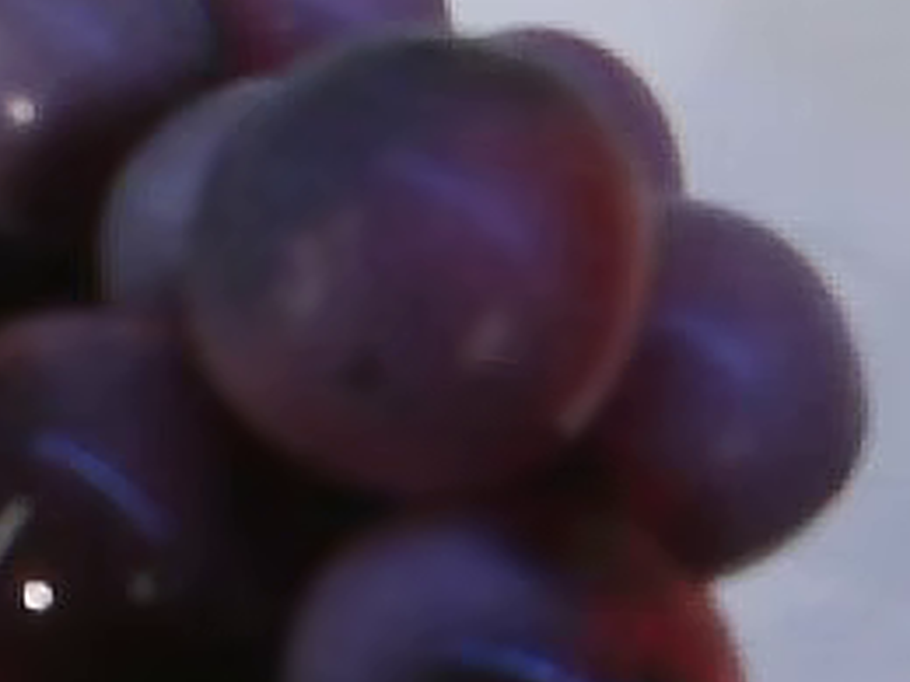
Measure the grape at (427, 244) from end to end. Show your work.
Actual size ≈ 2.2 cm
Endpoints: (336, 474), (503, 55)
Size in the image = √((503 - 336)² + (474 - 55)²) = 451 px
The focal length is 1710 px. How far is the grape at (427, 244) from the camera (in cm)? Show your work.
Distance = focal length · actual size / size in the image = 1710 · 2.2 / 451 = 8.3 cm
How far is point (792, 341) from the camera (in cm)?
9.0
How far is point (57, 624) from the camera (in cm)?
8.0
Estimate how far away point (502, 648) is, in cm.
7.6
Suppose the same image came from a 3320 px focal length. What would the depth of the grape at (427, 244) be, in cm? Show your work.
Distance = focal length · actual size / size in the image = 3320 · 2.2 / 451 = 16.2 cm
